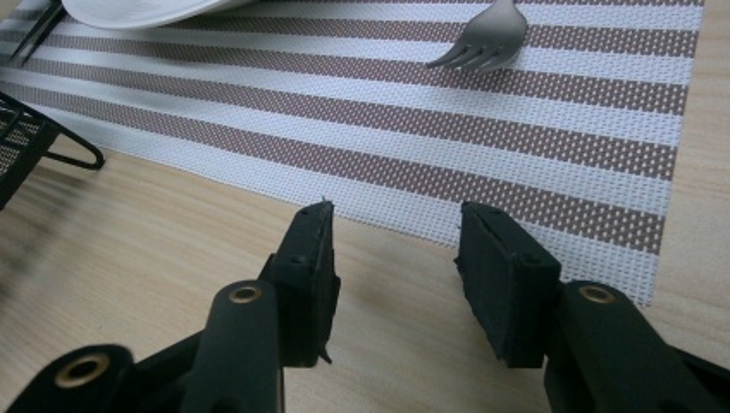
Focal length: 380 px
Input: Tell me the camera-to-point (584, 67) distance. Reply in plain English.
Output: Point (584, 67) sits about 5.0 inches away.
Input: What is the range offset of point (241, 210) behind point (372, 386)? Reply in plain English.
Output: Roughly 1.6 inches.
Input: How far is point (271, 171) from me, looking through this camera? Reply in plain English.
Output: Somewhere near 5.9 inches.
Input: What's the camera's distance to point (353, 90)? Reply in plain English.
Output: 6.1 inches from the camera.
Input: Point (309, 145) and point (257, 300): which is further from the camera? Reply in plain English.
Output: Point (309, 145) is farther.
